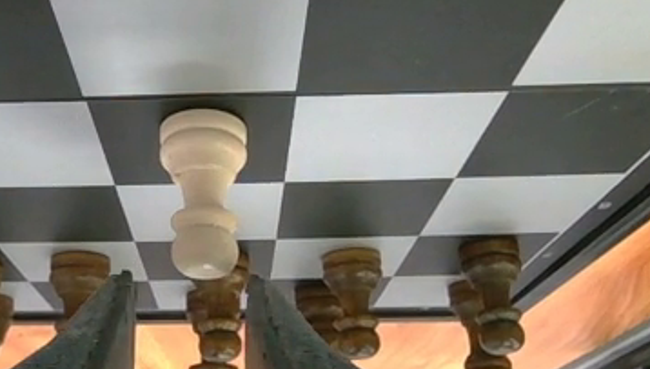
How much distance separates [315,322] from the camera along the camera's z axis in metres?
0.240

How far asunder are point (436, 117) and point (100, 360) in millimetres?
77

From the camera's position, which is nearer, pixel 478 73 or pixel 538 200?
pixel 478 73

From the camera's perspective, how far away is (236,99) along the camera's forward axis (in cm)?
13.2

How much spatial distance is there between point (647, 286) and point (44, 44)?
11.44 inches

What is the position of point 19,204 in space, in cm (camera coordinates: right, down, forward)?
(-6.8, 0.4, 16.7)

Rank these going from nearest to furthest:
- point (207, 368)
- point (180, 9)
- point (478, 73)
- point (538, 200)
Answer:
point (180, 9)
point (478, 73)
point (538, 200)
point (207, 368)

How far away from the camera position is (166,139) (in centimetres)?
13.6

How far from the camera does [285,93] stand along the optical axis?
13.2 centimetres

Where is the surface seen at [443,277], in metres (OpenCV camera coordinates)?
(0.033, 0.027, 0.237)

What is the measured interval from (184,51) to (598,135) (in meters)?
0.082

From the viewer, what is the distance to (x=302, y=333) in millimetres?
110

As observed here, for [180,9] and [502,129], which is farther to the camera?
[502,129]

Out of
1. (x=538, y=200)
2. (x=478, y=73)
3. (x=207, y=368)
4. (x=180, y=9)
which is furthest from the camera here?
(x=207, y=368)

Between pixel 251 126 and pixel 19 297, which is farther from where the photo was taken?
pixel 19 297

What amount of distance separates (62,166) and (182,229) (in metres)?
0.037

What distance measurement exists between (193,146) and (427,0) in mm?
46

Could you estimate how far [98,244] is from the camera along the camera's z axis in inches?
7.71

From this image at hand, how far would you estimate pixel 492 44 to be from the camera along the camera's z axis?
0.124 metres

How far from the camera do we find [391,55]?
0.124m

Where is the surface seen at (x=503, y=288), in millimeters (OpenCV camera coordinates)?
(44, 26, 207)

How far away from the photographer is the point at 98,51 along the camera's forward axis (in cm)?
11.6

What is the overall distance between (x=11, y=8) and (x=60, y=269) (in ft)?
0.368
